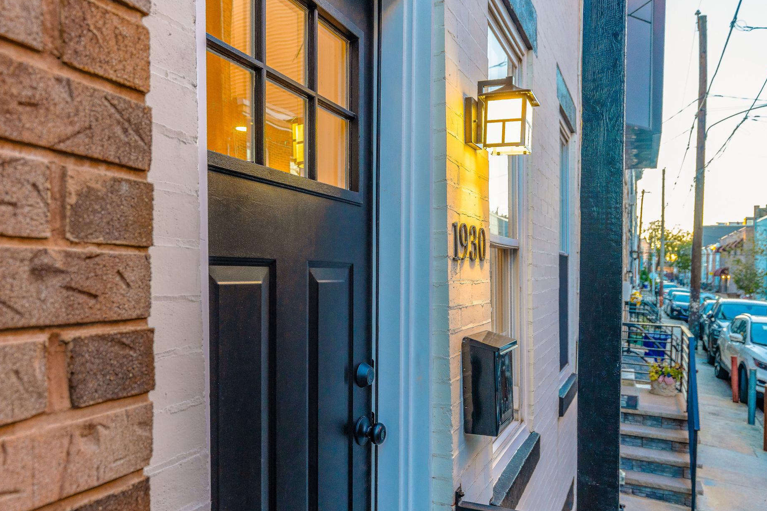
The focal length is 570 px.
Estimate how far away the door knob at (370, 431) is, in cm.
141.6
